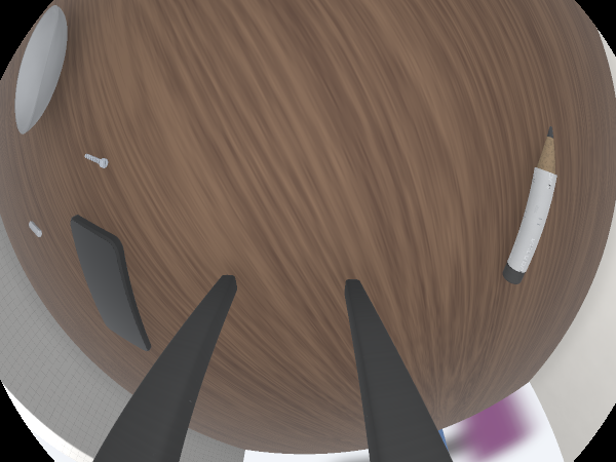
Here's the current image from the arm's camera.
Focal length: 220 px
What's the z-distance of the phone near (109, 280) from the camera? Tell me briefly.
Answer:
The phone near (109, 280) sits 0.12 meters from the camera.
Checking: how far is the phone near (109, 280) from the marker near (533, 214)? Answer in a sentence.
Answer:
The actual distance between the phone near (109, 280) and the marker near (533, 214) is close to 0.29 meters.
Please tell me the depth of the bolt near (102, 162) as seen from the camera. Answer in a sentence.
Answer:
Seen from the camera, the bolt near (102, 162) lies at a depth of 0.08 meters.
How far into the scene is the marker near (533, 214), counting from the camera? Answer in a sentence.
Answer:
The distance between the lens and the marker near (533, 214) is 0.08 meters.
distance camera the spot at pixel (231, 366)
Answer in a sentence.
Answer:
The estimated depth of the spot at pixel (231, 366) from the camera is 0.16 meters.
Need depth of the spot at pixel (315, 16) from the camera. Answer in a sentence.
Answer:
From the viewpoint of this photo, the spot at pixel (315, 16) is 0.06 meters away.
